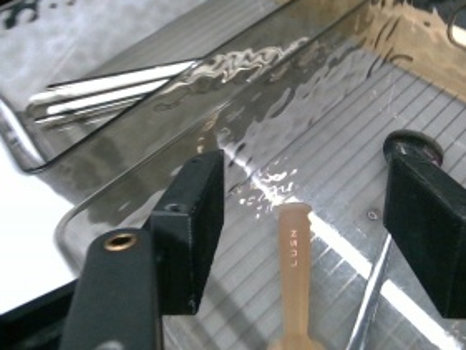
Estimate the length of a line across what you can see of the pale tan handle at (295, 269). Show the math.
Real size ≈ 1.5 cm
Edges: (281, 269), (309, 269)
Size in the image = 309 - 281 = 28 px
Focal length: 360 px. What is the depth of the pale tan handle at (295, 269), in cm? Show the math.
Distance = focal length × real size / size in the image = 360 × 1.5 / 28 = 19.3 cm
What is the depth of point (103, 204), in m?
0.160
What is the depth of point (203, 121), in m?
0.175
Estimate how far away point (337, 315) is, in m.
0.188
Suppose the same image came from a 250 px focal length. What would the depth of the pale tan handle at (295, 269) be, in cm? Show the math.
Distance = focal length × real size / size in the image = 250 × 1.5 / 28 = 13.4 cm
